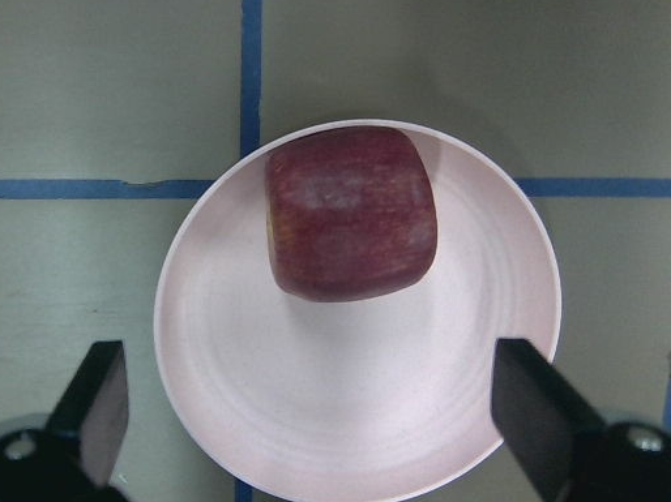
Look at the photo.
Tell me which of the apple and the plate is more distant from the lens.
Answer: the plate
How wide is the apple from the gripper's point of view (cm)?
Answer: 6.4 centimetres
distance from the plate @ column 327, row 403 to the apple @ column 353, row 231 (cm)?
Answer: 13.6 centimetres
